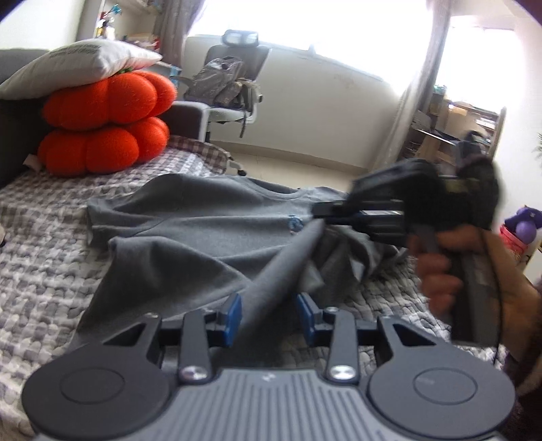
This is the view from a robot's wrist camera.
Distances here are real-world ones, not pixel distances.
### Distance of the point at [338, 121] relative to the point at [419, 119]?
87.7 centimeters

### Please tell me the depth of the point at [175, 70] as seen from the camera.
146.6 centimeters

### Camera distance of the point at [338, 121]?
222.4 centimeters

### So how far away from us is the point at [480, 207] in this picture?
14.4 centimeters

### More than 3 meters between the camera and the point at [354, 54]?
no

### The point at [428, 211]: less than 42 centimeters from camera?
yes

